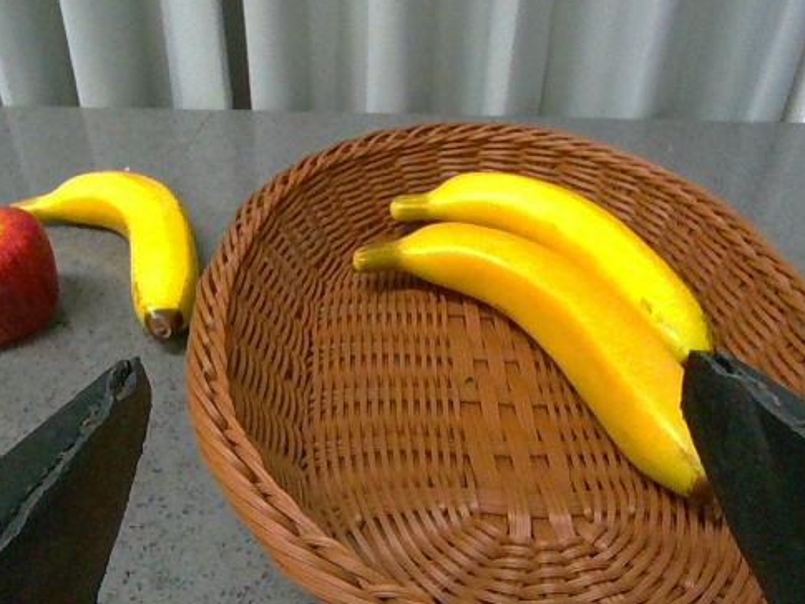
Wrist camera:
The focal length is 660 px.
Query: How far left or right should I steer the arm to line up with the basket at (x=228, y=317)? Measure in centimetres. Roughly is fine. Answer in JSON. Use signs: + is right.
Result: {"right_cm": -5}
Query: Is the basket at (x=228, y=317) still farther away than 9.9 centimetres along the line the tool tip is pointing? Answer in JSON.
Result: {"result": true}
